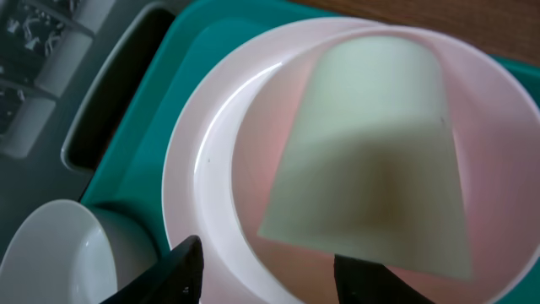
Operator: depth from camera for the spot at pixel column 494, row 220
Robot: 0.109 meters
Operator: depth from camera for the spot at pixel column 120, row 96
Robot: 0.233 meters
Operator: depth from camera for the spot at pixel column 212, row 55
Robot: 0.216 meters
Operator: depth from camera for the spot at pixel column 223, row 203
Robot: 0.184 meters
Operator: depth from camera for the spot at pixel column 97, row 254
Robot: 0.219 meters
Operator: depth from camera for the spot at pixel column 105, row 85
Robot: 0.216 meters
